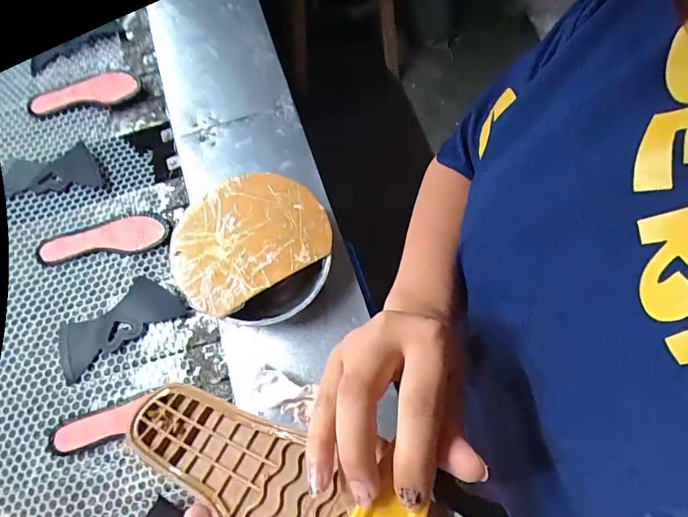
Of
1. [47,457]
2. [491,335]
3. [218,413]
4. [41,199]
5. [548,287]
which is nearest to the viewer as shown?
[548,287]

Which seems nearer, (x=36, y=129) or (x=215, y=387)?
(x=215, y=387)

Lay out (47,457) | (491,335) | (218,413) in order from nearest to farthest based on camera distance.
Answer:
(491,335) → (218,413) → (47,457)

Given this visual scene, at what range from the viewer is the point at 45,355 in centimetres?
69.1

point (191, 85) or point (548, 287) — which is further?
point (191, 85)

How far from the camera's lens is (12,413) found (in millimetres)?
660

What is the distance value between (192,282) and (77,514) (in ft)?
1.232

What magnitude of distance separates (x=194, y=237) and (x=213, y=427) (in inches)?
16.30

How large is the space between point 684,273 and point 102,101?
3.372 ft

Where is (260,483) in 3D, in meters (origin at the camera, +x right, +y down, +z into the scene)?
(-0.050, 0.135, 0.252)

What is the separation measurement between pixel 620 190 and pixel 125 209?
2.631ft

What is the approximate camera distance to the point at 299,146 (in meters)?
0.793

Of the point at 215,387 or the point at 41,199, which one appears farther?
the point at 41,199

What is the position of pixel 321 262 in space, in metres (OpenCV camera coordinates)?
(-0.034, 0.006, 0.638)

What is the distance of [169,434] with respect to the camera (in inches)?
11.80

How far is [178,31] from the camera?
3.058ft

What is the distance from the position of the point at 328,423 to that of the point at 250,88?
748 millimetres

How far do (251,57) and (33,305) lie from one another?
0.612 meters

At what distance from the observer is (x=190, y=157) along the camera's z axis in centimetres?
78.8

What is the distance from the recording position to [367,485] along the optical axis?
18.6cm

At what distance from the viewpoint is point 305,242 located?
2.104ft

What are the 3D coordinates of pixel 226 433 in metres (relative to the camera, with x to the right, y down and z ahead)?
(-0.080, 0.119, 0.285)

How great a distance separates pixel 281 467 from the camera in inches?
10.03
